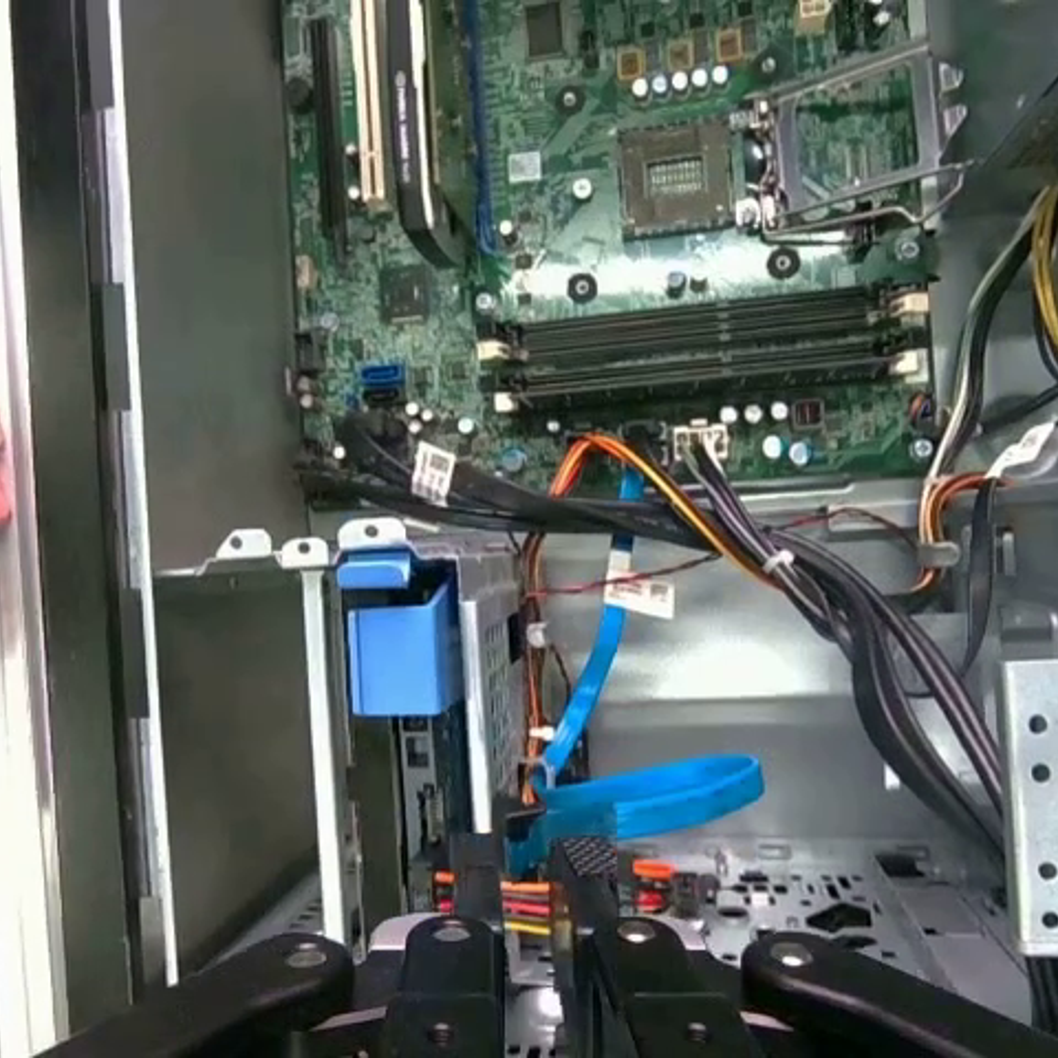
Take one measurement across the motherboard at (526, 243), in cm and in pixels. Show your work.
Actual span: about 24.8 cm
Edges: (294, 243), (931, 243)
Apparent span = 931 - 294 = 637 px
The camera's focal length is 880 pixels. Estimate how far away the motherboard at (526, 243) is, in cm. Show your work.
Depth = focal length * actual span / apparent span = 880 * 24.8 / 637 = 34.3 cm
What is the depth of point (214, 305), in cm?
29.5
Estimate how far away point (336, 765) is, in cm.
22.1
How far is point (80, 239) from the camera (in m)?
0.213
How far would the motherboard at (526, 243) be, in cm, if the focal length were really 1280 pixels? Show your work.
Depth = focal length * actual span / apparent span = 1280 * 24.8 / 637 = 49.8 cm
